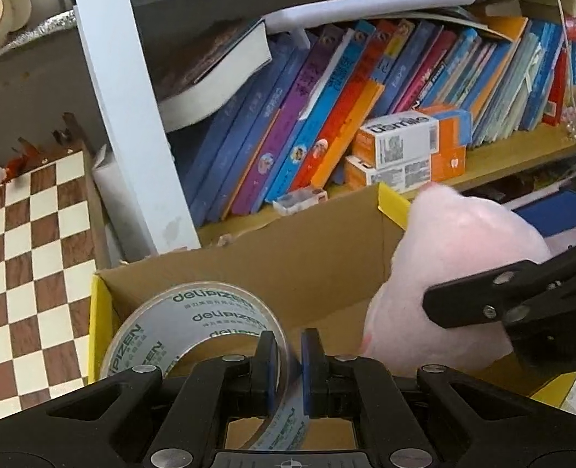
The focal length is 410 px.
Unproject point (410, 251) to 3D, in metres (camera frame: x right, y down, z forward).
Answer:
(0.052, 0.007, 0.169)

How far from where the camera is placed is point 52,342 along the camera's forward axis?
10.60 inches

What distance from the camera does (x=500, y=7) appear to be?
0.519 metres

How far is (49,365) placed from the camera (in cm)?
26.0

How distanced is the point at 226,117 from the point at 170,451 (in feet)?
1.261

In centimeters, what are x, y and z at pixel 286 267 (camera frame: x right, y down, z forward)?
(-0.2, 2.7, 32.4)

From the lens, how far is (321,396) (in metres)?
0.094

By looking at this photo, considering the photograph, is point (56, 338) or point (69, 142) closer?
point (56, 338)

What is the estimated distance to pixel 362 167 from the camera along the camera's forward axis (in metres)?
0.437

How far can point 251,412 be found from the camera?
98 mm

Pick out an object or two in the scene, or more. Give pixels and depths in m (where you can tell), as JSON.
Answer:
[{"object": "pink plush toy", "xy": [451, 238], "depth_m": 0.152}, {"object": "open cardboard box", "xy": [314, 257], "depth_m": 0.329}, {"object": "clear tape roll", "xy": [183, 328]}]

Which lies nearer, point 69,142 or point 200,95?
point 200,95

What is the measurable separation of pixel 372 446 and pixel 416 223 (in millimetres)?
126

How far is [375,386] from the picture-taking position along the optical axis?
0.279 ft

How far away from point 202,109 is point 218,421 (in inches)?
12.39

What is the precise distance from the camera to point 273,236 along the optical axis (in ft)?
1.011

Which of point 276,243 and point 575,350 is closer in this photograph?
point 575,350

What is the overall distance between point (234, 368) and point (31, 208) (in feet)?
1.065
